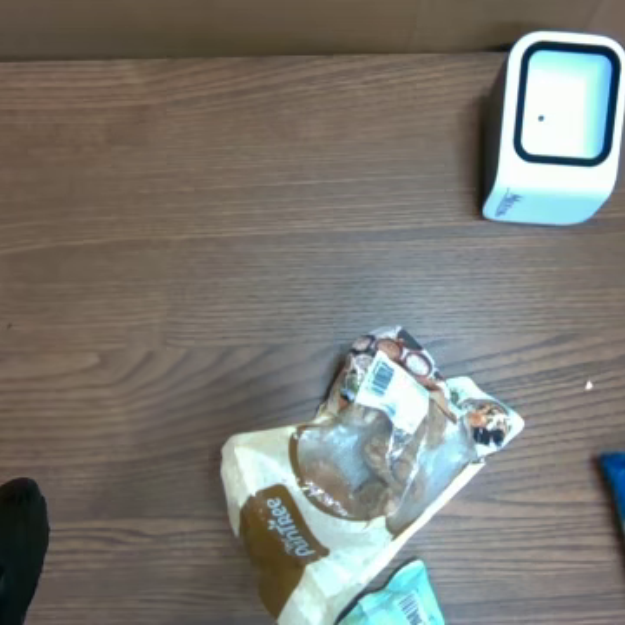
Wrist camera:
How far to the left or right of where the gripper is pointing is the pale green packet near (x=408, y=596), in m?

0.050 m to the right

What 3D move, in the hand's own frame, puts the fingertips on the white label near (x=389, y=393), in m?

0.038 m to the right, 0.156 m down and 0.268 m forward

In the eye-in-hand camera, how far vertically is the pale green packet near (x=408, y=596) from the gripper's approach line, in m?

0.274 m down

